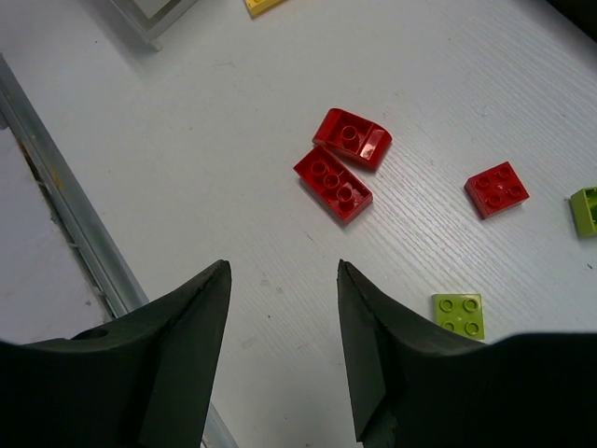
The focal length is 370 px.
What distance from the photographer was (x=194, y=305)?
0.10 m

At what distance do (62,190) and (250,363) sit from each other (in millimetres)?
288

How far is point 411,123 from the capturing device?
1.038 ft

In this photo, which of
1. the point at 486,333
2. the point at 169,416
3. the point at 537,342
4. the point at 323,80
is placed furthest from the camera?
the point at 323,80

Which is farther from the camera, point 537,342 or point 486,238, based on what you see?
point 486,238

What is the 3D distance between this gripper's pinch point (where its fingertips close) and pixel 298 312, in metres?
0.17

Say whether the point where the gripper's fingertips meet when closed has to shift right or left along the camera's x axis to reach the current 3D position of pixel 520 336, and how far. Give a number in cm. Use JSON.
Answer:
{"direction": "right", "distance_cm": 2.7}

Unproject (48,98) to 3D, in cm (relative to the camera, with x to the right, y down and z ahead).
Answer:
(-30.3, -15.9, 43.8)

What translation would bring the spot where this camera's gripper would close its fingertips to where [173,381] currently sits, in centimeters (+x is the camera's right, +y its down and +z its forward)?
(-2.3, 1.9, -6.4)

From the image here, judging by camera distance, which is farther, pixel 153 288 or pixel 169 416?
pixel 153 288

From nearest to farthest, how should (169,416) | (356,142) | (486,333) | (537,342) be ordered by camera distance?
(537,342)
(169,416)
(486,333)
(356,142)

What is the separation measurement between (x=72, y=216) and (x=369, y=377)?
407 millimetres

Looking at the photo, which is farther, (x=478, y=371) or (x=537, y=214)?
(x=537, y=214)

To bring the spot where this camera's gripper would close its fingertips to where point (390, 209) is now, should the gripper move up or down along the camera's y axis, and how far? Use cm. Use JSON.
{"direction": "up", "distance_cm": 3.3}

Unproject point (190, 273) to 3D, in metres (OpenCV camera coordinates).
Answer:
(-0.101, 0.041, 0.342)

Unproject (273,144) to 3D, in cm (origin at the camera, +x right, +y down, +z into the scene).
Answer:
(-2.4, -8.1, 34.6)

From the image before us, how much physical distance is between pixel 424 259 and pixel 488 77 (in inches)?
6.51

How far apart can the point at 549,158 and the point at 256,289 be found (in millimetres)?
261

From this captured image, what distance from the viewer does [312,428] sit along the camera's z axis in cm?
28.7

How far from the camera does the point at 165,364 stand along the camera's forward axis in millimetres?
79

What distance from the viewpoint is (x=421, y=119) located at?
31.5 centimetres

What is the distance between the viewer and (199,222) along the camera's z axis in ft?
1.15

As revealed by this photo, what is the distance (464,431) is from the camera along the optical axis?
0.149 ft

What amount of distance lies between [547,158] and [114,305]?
40.6cm

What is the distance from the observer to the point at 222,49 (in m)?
0.39

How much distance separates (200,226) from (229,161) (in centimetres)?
6.9

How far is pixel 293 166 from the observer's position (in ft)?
1.11
